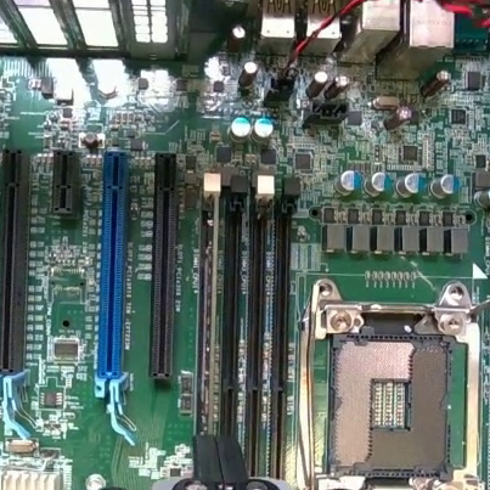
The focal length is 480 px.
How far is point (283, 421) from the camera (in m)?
0.197
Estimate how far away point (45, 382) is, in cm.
19.7
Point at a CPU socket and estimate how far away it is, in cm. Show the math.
Location: (388, 400)
Opposite edges: (299, 391), (479, 396)
Apparent size = √((479 − 299)² + (396 − 391)²) = 180 px
True size ≈ 7.7 cm
Depth = focal length × true size ÷ apparent size = 480 × 7.7 ÷ 180 = 20.5 cm
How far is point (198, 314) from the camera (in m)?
0.199
